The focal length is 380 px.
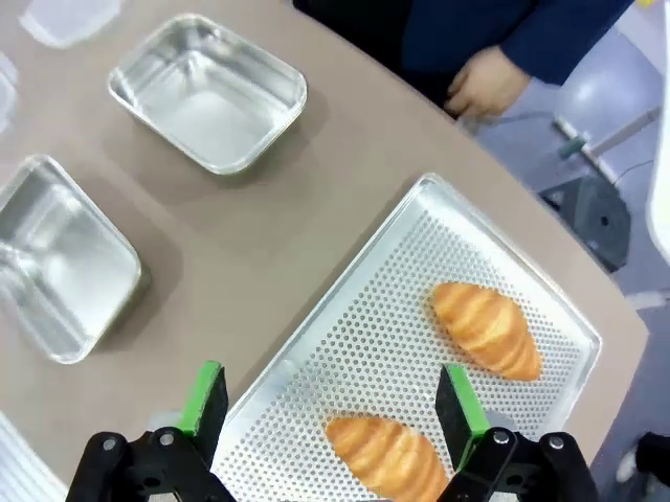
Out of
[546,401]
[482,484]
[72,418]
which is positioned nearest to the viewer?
[482,484]

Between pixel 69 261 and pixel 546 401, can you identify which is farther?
pixel 546 401

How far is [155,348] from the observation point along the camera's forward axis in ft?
1.051

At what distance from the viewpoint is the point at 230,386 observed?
32.5cm

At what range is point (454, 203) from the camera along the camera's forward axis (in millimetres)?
383

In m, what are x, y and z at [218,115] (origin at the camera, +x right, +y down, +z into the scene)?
(-0.124, -0.150, 0.367)

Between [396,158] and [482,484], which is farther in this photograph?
[396,158]

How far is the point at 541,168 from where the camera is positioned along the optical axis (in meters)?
1.492

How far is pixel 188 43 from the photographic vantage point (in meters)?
0.354

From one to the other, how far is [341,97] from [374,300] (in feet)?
0.730

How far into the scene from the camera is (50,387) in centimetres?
29.3

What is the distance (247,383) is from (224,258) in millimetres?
117

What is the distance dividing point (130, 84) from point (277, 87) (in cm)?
16.0

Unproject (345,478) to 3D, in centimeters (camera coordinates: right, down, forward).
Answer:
(0.9, 21.0, 32.0)

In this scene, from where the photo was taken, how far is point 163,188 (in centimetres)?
34.8

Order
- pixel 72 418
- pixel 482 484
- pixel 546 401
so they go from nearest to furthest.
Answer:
pixel 482 484 → pixel 72 418 → pixel 546 401

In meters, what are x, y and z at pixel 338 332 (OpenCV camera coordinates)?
(0.002, 0.068, 0.346)

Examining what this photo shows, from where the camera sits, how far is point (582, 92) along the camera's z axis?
1.653 metres

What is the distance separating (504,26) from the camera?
1.296 ft

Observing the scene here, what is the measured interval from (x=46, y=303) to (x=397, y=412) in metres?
0.369

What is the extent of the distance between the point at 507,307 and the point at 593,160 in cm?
171.5

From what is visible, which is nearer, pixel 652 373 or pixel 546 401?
pixel 546 401

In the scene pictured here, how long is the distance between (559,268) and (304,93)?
343 mm
